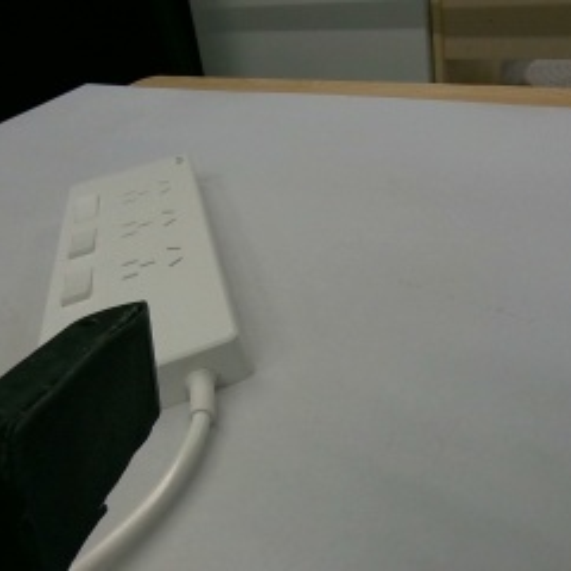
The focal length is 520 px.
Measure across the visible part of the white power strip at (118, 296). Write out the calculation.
Physical span ≈ 8.5 cm
Edge pixels: (43, 318), (219, 267)
Span in pixels = √((219 − 43)² + (318 − 267)²) = 183 px
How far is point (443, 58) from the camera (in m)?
1.506
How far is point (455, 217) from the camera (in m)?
0.301
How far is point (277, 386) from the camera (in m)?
0.219
